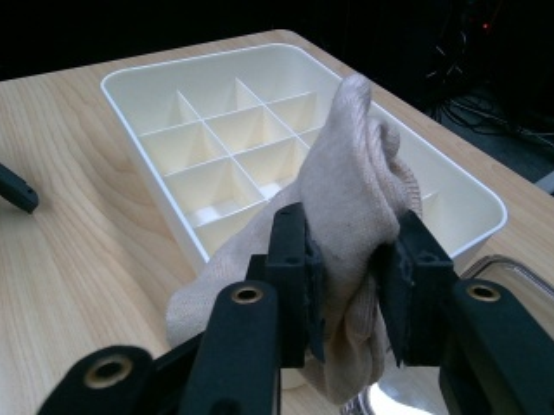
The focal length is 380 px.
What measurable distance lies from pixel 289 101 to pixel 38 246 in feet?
0.810

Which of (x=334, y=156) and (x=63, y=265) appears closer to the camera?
(x=334, y=156)

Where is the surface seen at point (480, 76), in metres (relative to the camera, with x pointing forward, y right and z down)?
(1.699, 0.965, -0.621)

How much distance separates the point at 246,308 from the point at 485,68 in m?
1.998

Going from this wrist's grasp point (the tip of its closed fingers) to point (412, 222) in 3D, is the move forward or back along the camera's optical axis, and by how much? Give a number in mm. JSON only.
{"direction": "back", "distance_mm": 25}

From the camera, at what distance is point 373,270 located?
0.092 meters

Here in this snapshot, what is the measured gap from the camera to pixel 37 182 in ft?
1.139

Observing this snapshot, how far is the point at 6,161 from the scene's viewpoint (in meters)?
0.364

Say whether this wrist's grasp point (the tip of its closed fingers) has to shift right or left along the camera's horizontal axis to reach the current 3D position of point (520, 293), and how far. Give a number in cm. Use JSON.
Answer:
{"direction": "right", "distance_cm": 17.8}

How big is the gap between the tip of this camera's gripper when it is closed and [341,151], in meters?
0.031

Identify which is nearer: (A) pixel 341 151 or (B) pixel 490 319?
(B) pixel 490 319

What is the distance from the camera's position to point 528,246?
1.056 ft

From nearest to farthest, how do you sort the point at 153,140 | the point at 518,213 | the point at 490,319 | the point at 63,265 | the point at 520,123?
the point at 490,319, the point at 63,265, the point at 153,140, the point at 518,213, the point at 520,123

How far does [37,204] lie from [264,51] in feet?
0.813

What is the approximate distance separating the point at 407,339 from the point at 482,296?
0.018 metres

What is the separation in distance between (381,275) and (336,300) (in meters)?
0.013

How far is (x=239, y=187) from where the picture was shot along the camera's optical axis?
315 mm

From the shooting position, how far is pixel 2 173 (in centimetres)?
30.1

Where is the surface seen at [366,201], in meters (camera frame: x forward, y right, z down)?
(0.083, 0.020, -0.001)

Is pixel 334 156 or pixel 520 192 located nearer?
pixel 334 156

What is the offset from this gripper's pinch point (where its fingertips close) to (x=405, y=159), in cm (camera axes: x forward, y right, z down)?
(20.1, 9.1, -4.7)

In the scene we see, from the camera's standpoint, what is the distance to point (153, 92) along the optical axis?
358 millimetres

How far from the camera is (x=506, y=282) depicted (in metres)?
0.292

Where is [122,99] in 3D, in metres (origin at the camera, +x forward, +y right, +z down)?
(0.346, -0.136, -0.096)

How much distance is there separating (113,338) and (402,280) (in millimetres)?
231

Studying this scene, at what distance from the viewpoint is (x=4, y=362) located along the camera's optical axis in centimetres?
24.1

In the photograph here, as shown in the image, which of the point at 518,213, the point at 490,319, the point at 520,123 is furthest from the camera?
the point at 520,123
